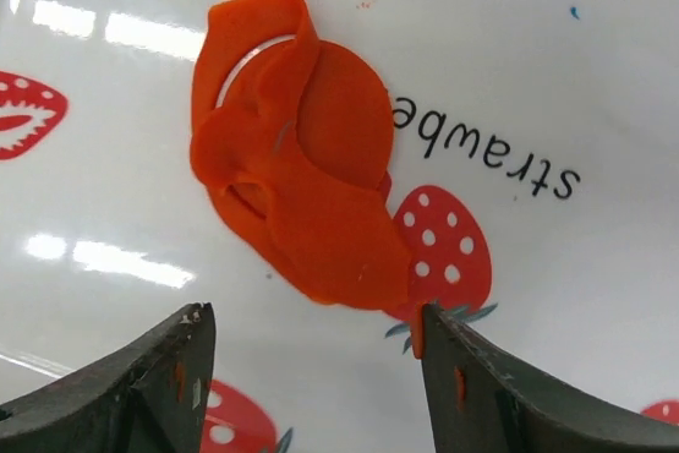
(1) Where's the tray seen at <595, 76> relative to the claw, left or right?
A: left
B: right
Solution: B
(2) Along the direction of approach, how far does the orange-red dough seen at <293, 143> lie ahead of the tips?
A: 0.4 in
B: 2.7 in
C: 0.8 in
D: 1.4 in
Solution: B
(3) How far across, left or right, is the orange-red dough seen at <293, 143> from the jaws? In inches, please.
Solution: Left by 0.3 in.
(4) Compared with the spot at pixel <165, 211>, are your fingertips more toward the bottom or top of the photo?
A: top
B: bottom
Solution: B
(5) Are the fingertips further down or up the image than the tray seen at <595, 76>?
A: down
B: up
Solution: A
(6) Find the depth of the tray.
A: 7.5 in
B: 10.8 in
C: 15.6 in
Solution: A
